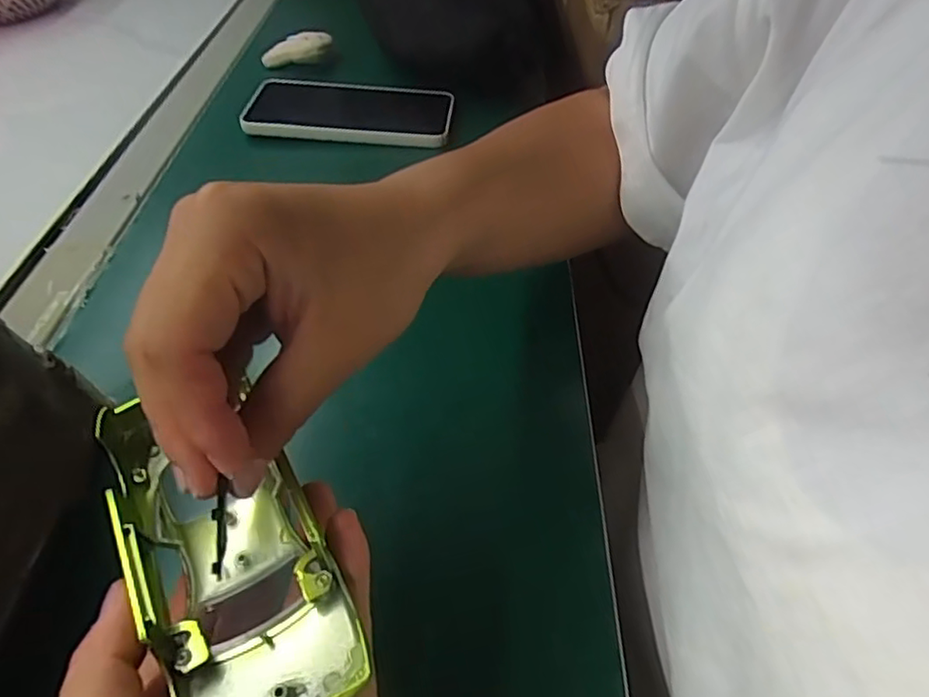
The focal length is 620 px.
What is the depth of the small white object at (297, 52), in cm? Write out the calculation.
Endpoints: (262, 55), (332, 45)
Actual size: about 6.8 cm
Size in pixels = sqrt((332 - 262)^2 + (55 - 45)^2) = 71 px
Depth = focal length * actual size / size in pixels = 620 * 6.8 / 71 = 59.4 cm
